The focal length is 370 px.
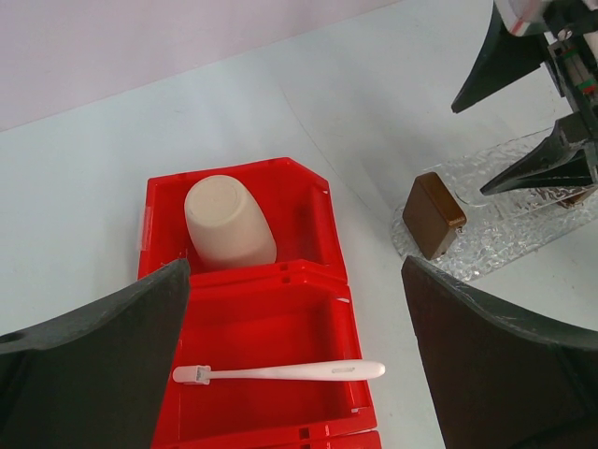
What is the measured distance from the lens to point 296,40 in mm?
564

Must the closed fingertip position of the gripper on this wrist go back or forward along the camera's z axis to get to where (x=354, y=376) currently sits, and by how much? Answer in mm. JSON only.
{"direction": "forward", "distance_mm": 126}

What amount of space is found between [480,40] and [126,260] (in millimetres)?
580

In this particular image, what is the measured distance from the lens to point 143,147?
0.47 metres

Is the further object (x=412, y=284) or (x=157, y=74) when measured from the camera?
(x=157, y=74)

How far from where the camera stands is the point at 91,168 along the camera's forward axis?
46.3cm

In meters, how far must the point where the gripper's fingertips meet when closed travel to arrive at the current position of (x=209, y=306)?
0.19

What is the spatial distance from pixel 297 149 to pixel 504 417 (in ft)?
1.34

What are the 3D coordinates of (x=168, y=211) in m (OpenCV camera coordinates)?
(-0.140, -0.016, 0.381)

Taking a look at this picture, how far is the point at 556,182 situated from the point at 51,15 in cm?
55.2

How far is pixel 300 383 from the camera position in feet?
1.08

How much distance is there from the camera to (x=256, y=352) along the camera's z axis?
344mm

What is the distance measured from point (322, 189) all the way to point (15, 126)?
1.459 feet

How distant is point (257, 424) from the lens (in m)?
0.32

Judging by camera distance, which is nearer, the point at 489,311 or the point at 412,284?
the point at 489,311

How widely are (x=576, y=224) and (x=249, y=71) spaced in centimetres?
46.0

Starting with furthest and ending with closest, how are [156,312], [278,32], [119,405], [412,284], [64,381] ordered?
[278,32] > [412,284] > [156,312] > [119,405] > [64,381]

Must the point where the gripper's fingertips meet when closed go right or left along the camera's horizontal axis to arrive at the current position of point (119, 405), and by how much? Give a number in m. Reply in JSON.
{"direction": "left", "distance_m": 0.044}

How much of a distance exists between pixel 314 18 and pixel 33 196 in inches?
18.28

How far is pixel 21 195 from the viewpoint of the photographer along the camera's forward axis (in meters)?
0.45

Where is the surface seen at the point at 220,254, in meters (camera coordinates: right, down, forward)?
(-0.075, 0.025, 0.336)

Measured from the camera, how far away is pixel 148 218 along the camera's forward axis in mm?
341

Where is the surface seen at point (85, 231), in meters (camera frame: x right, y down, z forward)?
(-0.250, 0.005, 0.419)

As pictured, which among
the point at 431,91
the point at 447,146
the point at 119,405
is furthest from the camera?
the point at 431,91

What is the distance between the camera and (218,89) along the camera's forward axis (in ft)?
1.71

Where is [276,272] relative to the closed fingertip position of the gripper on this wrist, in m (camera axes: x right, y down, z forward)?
(-0.020, 0.020, 0.154)
